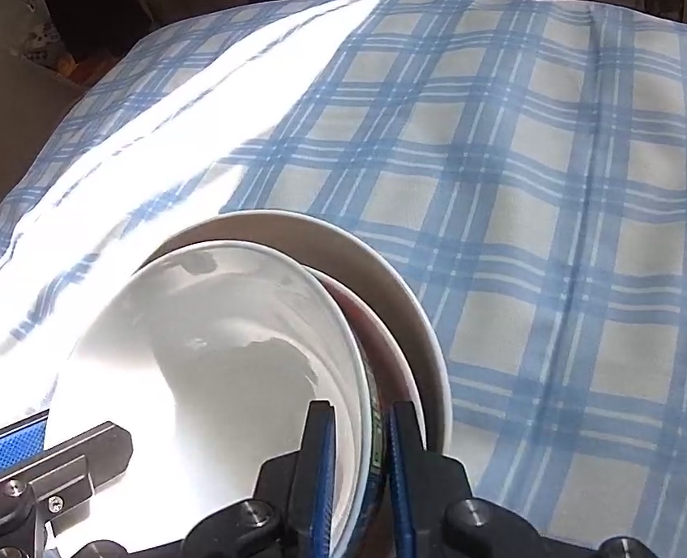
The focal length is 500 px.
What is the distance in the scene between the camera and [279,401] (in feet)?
0.476

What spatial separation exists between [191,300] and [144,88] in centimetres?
32.7

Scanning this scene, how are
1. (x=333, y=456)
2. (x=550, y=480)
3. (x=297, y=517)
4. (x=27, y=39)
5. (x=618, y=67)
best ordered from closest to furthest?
1. (x=297, y=517)
2. (x=333, y=456)
3. (x=550, y=480)
4. (x=618, y=67)
5. (x=27, y=39)

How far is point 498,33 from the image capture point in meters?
0.265

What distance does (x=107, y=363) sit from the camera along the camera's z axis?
147 millimetres

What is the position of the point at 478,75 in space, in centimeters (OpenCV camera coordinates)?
(7.2, -11.1, 24.8)

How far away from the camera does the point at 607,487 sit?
5.45 inches

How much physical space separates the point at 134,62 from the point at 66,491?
0.481m

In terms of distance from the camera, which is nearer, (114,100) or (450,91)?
(450,91)

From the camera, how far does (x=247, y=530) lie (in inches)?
2.91

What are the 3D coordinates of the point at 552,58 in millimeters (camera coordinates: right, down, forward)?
(117, -125, 245)

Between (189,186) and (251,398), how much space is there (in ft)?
0.584

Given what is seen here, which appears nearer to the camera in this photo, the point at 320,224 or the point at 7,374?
the point at 320,224

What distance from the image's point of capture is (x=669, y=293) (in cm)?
16.1

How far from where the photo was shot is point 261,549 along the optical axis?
7.2 centimetres

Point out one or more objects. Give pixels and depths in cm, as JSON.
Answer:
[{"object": "blue checked cloth", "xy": [685, 279], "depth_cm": 16.1}]

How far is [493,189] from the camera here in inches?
8.26

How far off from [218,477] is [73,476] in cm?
4.7
